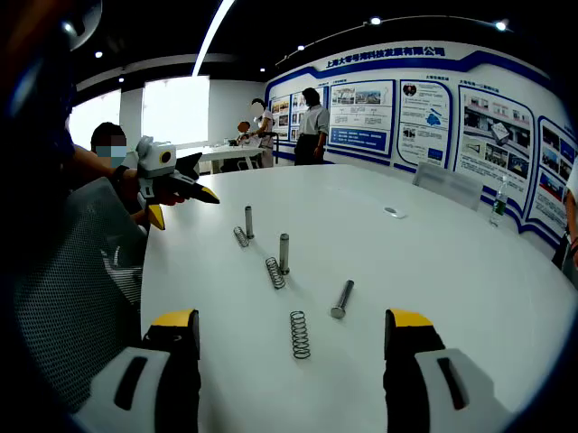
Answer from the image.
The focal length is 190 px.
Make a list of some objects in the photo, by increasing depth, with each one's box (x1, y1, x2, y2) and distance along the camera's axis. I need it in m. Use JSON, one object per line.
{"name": "metal spring", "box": [290, 311, 311, 359], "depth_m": 0.160}
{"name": "metal pin", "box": [331, 280, 354, 319], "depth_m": 0.184}
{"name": "metal spring", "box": [265, 257, 285, 290], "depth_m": 0.236}
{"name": "metal pin", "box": [279, 234, 289, 275], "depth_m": 0.251}
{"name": "metal spring", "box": [233, 226, 249, 247], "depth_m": 0.318}
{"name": "white table", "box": [177, 145, 265, 173], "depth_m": 1.956}

